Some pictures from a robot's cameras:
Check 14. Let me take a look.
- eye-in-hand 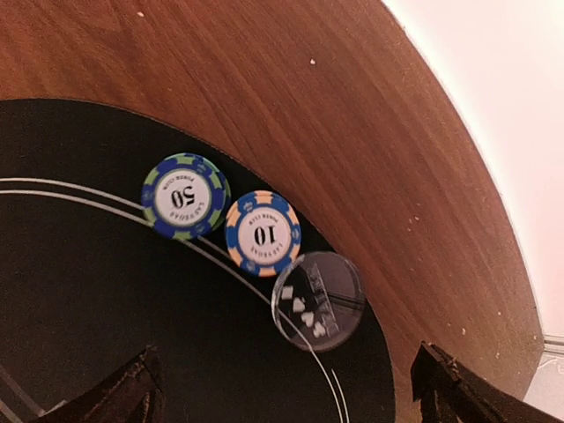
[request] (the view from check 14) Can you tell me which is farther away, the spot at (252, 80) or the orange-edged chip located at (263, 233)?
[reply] The spot at (252, 80), it's more distant.
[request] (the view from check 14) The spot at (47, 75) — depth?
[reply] That's 0.120 meters.
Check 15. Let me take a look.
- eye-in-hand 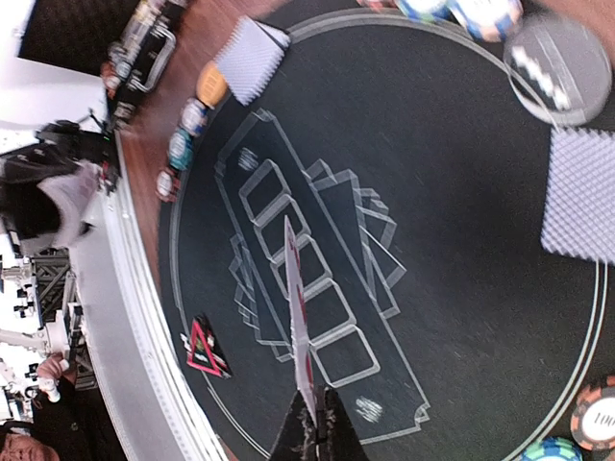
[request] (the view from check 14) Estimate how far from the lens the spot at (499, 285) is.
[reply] About 0.281 meters from the camera.
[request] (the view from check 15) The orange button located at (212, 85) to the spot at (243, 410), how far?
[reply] Straight line: 0.334 meters.
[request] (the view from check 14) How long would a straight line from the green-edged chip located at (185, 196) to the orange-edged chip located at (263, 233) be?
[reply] approx 0.042 meters
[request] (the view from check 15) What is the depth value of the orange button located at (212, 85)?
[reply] Looks like 0.310 meters.
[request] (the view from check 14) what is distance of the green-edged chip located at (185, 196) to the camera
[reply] Its depth is about 0.137 meters.
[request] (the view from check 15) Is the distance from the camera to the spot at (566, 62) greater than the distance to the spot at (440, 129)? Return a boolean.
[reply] False
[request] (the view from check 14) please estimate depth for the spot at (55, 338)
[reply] 0.112 meters, roughly.
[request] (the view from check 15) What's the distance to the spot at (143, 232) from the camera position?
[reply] Around 0.424 meters.
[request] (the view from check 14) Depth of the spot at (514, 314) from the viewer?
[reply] It's roughly 0.301 meters from the lens.
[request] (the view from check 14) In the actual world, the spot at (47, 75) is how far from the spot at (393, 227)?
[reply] My estimate is 0.250 meters.
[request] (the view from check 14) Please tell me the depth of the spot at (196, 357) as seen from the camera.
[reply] The spot at (196, 357) sits about 0.143 meters away.
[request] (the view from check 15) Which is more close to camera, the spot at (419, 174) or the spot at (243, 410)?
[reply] The spot at (419, 174) is in front.
